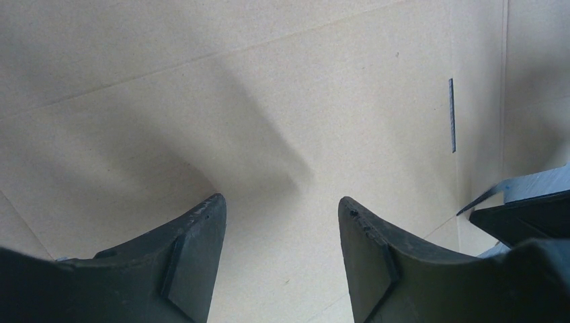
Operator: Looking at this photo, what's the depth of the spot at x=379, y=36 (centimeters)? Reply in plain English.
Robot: Looking through the camera, the spot at x=379, y=36 is about 17 cm away.
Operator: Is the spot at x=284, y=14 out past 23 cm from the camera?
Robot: No.
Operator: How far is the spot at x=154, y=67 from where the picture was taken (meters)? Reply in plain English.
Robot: Seen from the camera, the spot at x=154, y=67 lies at a depth of 0.12 m.
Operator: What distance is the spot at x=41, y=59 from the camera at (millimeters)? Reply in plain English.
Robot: The spot at x=41, y=59 appears at a camera distance of 104 mm.
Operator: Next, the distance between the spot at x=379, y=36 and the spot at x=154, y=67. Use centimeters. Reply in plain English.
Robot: The 3D distance between the spot at x=379, y=36 and the spot at x=154, y=67 comes to 12 cm.
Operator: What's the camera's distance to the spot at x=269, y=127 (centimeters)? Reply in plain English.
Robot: The depth of the spot at x=269, y=127 is 15 cm.
